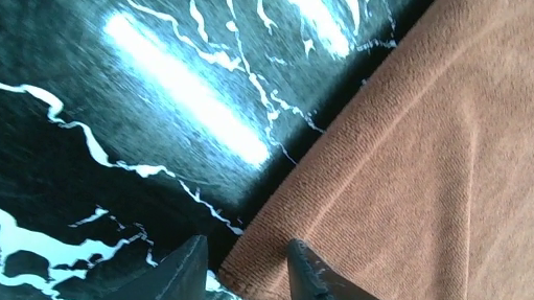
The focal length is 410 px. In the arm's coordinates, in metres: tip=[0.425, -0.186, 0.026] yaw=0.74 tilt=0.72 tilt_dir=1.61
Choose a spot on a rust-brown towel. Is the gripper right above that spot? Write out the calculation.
Rust-brown towel: pixel (439, 193)
Going straight down, the gripper lands at: (236, 242)
Gap right in the picture: about 0.115 m
Gap up in the picture: about 0.002 m
Picture right, in the arm's axes = (cos(yaw), sin(yaw)) = (cos(0.74), sin(0.74)) = (0.738, 0.674)
Picture up, in the arm's axes = (-sin(yaw), cos(yaw)) = (-0.674, 0.738)
Move = gap right * picture right + gap up * picture up = 0.115 * (0.738, 0.674) + 0.002 * (-0.674, 0.738) = (0.084, 0.079) m
Goal = tip + move = (0.425, -0.186) + (0.084, 0.079) = (0.509, -0.107) m
Length of the move = sqrt(0.084^2 + 0.079^2) = 0.115 m
Lined up (within 0.02 m)? 0.115 >= 0.02, so no
